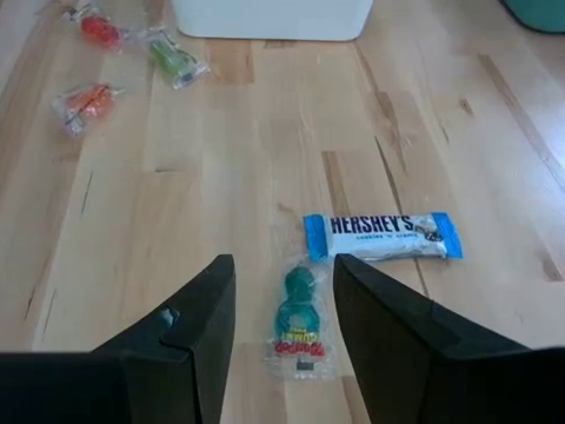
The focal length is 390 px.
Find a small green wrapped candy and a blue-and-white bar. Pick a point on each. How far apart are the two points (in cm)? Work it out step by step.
Small green wrapped candy: at (298, 318), depth ≈ 20.8 cm
Blue-and-white bar: at (384, 236), depth ≈ 23.1 cm
Gap across the image ≈ 6.9 cm
Depth gap = 23.1 - 20.8 = 2.3 cm
Distance = √(gap across the image² + depth gap²) = √(6.9² + 2.3²) = 7.3 cm
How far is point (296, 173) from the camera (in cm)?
27.3
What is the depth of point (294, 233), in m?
0.24
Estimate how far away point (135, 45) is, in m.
0.35
